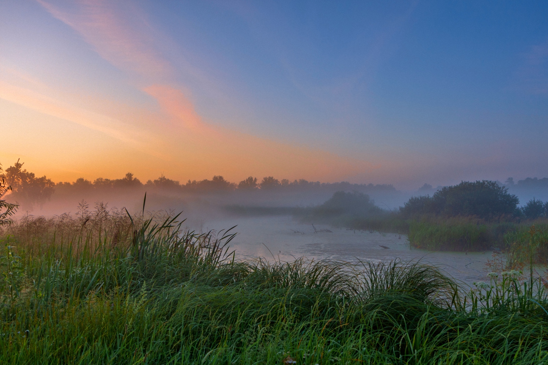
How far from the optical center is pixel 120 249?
387 cm

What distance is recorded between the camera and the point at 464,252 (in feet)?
30.3

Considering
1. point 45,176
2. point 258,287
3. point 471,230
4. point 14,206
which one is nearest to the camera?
point 258,287

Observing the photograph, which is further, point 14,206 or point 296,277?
point 14,206

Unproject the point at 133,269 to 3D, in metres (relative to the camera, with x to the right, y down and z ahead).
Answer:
(-1.57, 0.98, 3.46)

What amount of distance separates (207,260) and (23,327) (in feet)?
7.36

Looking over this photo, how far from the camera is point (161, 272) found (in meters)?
3.64

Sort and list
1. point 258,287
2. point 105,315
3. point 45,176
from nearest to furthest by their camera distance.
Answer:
point 105,315
point 258,287
point 45,176

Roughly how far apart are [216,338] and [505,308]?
2416mm

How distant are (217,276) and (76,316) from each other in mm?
1725

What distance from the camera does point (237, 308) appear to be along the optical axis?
2514 millimetres

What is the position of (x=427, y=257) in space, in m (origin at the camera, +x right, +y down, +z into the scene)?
(4.25, 2.09, 8.54)

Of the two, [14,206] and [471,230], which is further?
[471,230]

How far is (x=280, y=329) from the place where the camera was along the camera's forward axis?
197 cm

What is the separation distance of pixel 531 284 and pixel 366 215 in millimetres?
15308

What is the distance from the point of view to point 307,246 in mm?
10016

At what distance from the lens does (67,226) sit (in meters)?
4.48

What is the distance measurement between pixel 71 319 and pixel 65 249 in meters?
2.69

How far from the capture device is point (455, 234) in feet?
32.1

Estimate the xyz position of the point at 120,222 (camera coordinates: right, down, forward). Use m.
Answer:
(-2.25, 0.59, 4.52)

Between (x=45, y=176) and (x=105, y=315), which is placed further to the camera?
(x=45, y=176)

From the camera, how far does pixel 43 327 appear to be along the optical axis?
2.08 meters

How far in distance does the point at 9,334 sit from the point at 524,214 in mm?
18212
